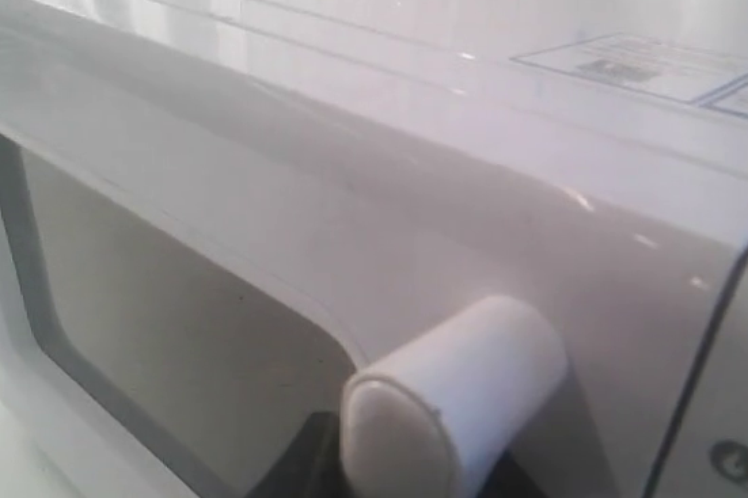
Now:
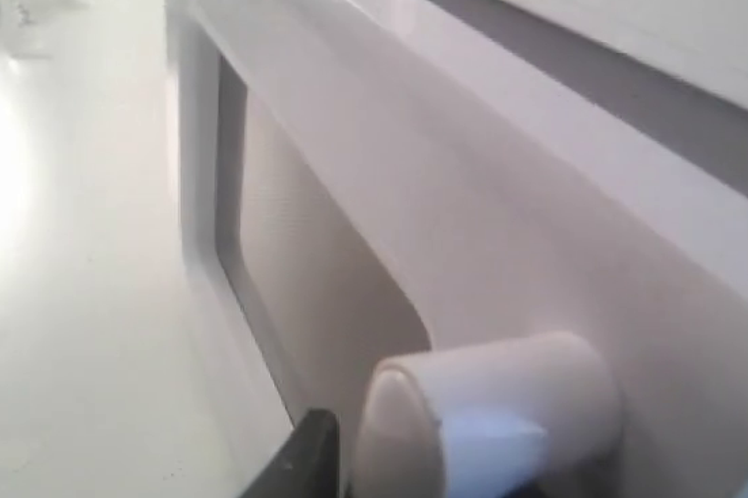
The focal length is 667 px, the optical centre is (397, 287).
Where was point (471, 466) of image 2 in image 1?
moved
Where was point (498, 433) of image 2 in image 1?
moved
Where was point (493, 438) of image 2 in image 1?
moved
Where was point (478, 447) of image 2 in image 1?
moved
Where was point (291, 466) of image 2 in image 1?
on the gripper
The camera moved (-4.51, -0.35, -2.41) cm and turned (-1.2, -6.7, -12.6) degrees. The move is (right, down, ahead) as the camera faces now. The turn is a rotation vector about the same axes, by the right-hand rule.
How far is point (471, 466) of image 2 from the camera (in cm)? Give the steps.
In image 1: it moved, so can't triangulate
Depth by eye ≈ 8.4 cm
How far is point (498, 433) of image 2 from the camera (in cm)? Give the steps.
In image 1: it moved, so can't triangulate
Depth by eye ≈ 8.6 cm
